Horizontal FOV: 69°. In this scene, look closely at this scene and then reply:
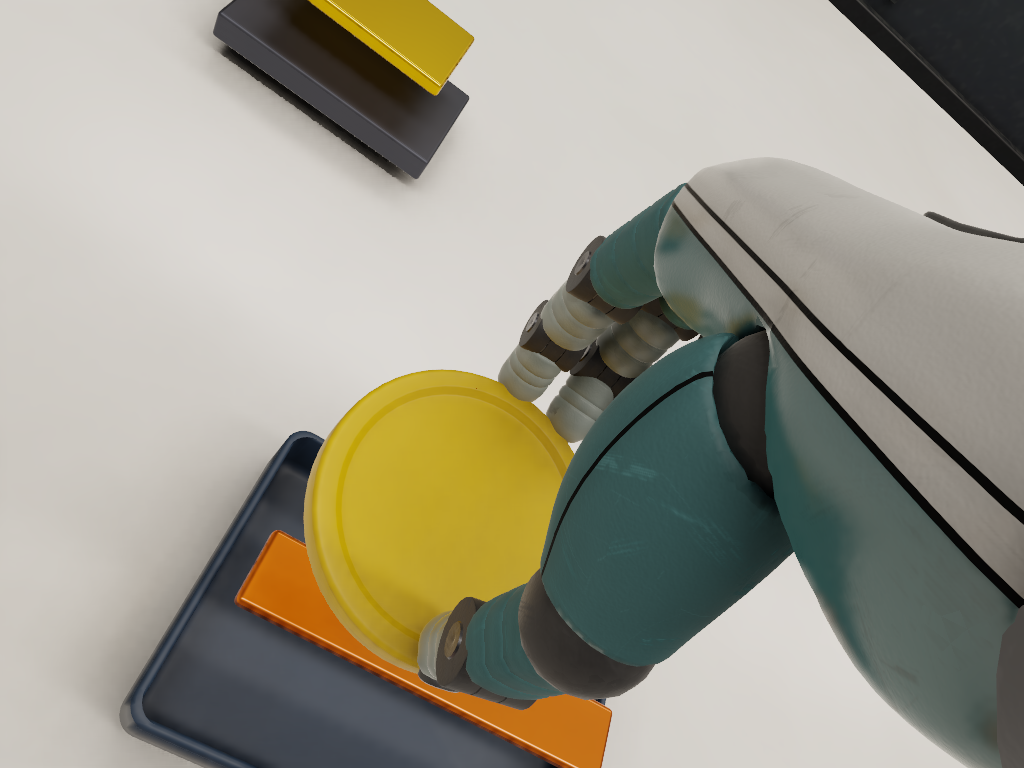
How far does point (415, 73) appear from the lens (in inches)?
14.59

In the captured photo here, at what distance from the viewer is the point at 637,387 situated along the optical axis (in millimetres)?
97

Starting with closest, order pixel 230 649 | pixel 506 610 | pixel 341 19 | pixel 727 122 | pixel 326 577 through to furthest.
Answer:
pixel 506 610 < pixel 326 577 < pixel 230 649 < pixel 341 19 < pixel 727 122

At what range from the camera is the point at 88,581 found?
0.250 m

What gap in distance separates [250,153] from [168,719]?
0.819 ft

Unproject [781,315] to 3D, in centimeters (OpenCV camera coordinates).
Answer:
(3.1, -0.8, 8.5)

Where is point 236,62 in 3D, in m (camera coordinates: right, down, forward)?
(-0.140, -0.163, 0.381)

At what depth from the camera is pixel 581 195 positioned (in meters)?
0.486

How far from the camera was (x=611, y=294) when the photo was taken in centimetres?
16.9

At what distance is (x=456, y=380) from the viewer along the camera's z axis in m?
0.197

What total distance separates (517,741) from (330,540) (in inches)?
5.00

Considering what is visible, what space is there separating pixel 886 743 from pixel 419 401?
0.377 m

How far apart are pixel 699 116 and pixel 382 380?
1.340 ft

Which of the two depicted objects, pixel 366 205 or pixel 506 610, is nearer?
pixel 506 610

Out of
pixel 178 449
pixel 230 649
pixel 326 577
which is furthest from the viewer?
pixel 178 449

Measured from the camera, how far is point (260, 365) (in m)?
0.316

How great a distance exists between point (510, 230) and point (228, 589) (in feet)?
0.831

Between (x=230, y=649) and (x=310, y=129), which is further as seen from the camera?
(x=310, y=129)

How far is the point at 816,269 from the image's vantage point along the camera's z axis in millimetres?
84

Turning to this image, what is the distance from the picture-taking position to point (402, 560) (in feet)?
0.573

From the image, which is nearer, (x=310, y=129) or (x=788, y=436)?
(x=788, y=436)

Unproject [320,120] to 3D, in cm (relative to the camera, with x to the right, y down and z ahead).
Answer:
(-10.0, -13.8, 39.4)

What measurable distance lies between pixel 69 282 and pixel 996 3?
439.9 cm
